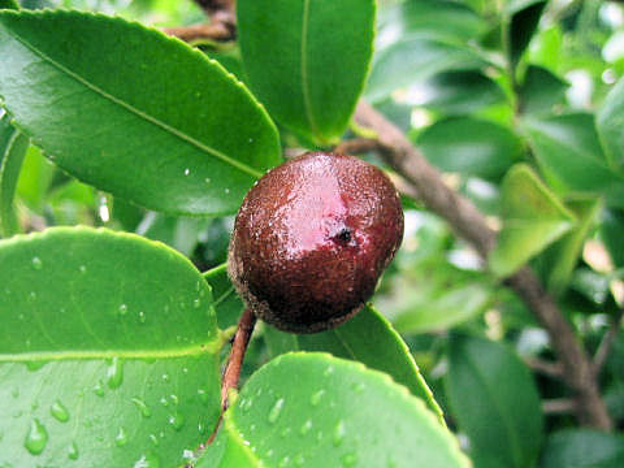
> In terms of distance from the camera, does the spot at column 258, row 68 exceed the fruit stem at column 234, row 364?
yes
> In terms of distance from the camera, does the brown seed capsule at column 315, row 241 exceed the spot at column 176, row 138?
no
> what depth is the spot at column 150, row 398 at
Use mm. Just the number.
136
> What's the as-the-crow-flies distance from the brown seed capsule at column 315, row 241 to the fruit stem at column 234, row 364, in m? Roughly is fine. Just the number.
0.02
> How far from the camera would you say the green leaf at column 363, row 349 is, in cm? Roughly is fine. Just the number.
15
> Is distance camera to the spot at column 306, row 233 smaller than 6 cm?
no
